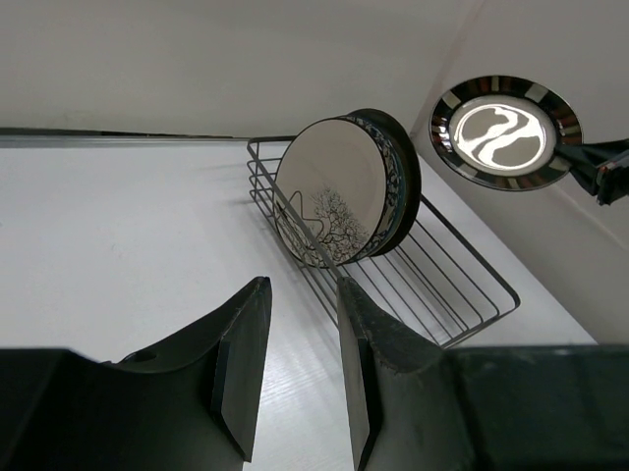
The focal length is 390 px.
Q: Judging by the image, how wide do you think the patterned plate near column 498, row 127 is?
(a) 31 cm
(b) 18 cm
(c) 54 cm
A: (b)
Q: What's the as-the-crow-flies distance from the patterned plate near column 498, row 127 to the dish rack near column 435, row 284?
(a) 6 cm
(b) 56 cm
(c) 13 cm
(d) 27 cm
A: (d)
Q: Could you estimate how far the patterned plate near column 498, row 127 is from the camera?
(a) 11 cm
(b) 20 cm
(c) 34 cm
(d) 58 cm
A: (d)
